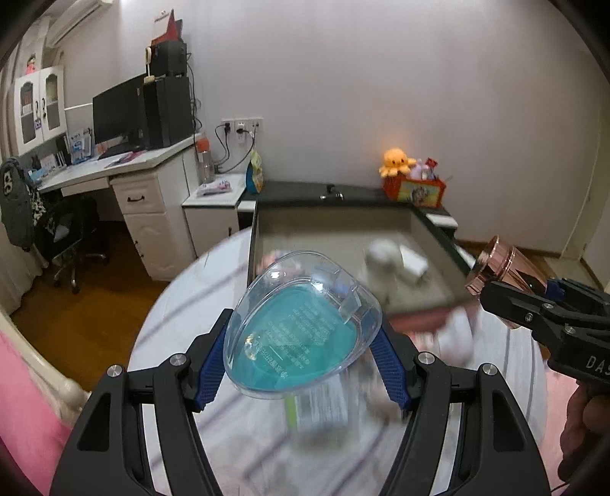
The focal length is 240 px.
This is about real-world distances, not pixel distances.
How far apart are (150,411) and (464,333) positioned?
323mm

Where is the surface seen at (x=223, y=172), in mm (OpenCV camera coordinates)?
(-471, -487, 1350)

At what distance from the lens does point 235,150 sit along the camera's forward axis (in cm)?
126.3

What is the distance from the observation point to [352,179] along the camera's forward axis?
1352 millimetres

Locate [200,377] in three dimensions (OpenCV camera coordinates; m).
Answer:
(-0.034, 0.044, 0.068)

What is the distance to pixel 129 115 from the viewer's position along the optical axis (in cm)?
94.7

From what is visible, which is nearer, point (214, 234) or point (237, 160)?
point (214, 234)

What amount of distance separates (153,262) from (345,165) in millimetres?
1239

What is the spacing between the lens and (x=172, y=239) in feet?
3.434

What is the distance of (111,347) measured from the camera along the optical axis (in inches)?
33.08

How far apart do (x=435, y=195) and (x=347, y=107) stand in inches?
27.21

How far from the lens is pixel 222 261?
33.5 cm

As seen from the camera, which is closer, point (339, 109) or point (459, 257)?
point (459, 257)

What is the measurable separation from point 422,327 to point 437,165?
140.5 cm

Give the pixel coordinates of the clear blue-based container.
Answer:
[301,328]

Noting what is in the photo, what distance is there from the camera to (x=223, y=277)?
12.13 inches

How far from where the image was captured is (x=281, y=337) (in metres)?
0.088

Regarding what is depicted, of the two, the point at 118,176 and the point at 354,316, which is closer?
the point at 354,316
